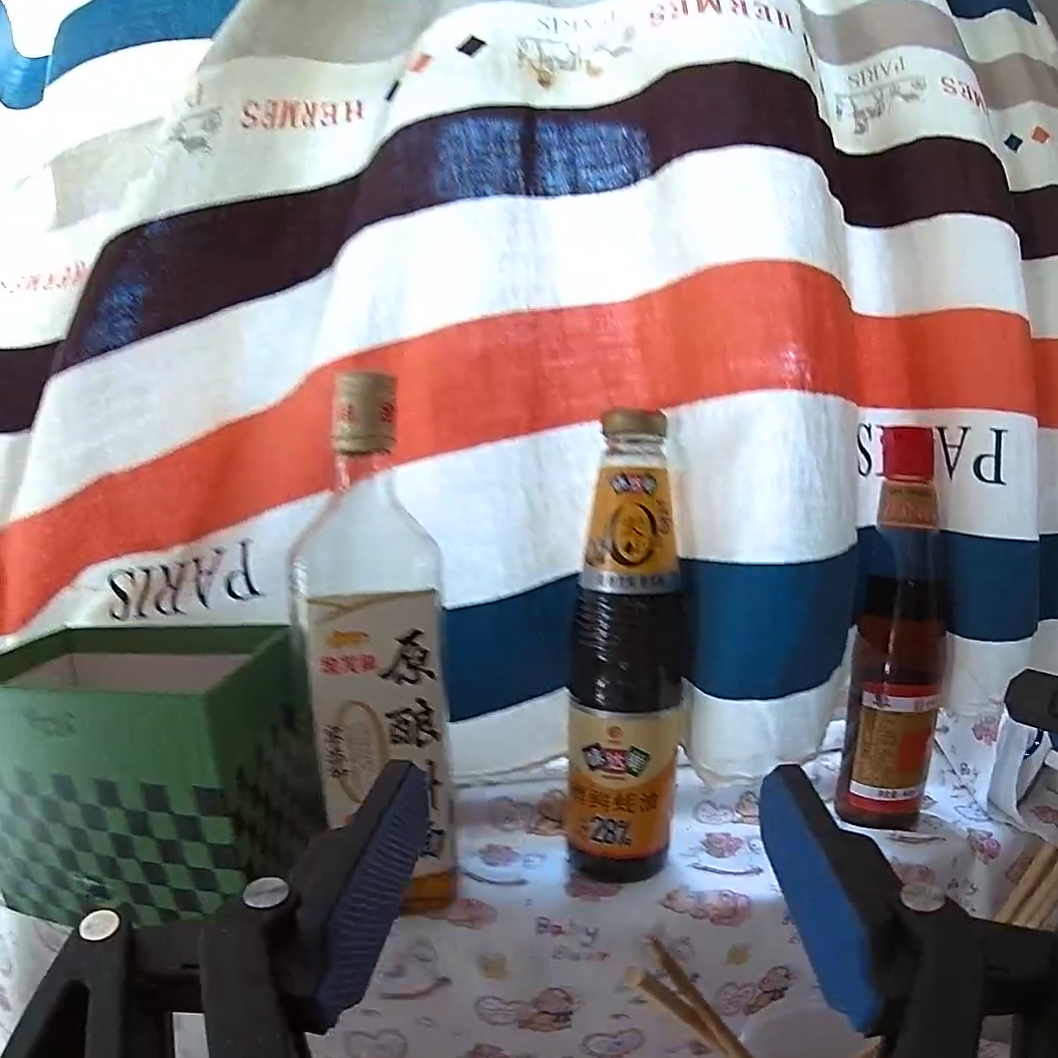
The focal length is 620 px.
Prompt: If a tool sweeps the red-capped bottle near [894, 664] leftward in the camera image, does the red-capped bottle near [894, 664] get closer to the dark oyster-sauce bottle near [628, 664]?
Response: Yes.

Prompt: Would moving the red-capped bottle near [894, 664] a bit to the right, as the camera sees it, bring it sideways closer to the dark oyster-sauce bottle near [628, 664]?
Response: No.

